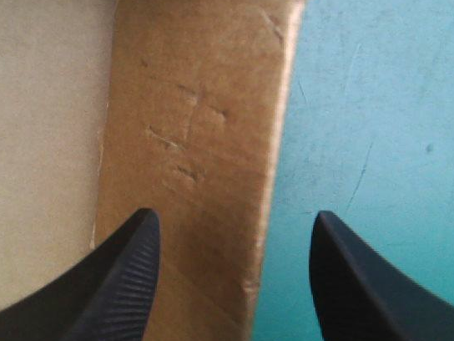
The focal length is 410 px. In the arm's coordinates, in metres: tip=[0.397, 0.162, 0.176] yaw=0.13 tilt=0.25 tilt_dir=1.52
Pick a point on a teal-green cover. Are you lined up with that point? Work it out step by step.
Teal-green cover: pixel (382, 117)
Where the gripper would land: (235, 239)
Offset right in the picture ≈ 0.081 m
Offset up in the picture ≈ 0.030 m
Picture right, in the arm's axes = (cos(yaw), sin(yaw)) = (cos(0.13), sin(0.13)) = (0.992, 0.130)
Picture up, in the arm's axes = (-sin(yaw), cos(yaw)) = (-0.130, 0.992)
Move = offset right × picture right + offset up × picture up = 0.081 × (0.992, 0.130) + 0.030 × (-0.130, 0.992) = (0.076, 0.040) m
Goal = tip + move = (0.397, 0.162) + (0.076, 0.040) = (0.473, 0.202) m
Distance to move = √(0.076² + 0.040²) = 0.086 m
Lined up (within 0.02 m)? 0.086 ≥ 0.02, so no
